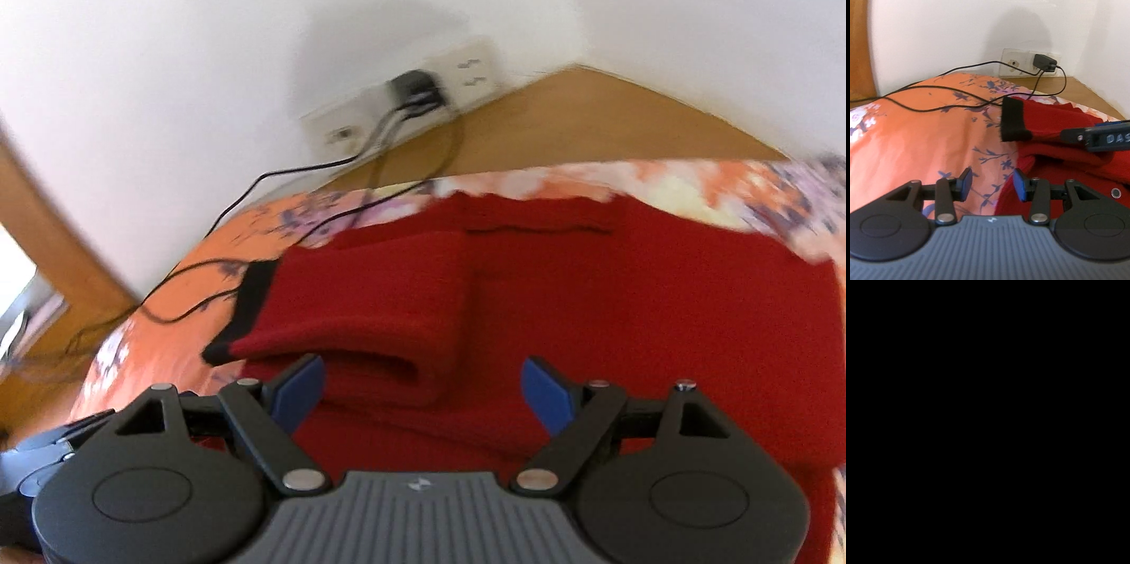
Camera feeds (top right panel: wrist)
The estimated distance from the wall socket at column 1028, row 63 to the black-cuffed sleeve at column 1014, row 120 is 32.5 centimeters.
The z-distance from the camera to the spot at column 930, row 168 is 20.3 centimeters.
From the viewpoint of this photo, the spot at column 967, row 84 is 35.6 centimeters away.
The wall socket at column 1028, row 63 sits 46.5 centimeters from the camera.
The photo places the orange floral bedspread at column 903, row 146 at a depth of 22.1 centimeters.
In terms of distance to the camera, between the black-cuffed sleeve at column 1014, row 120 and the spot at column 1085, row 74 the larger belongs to the spot at column 1085, row 74.
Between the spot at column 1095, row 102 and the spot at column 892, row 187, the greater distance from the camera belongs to the spot at column 1095, row 102.
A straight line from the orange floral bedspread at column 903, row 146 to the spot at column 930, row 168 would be 6.1 centimeters long.
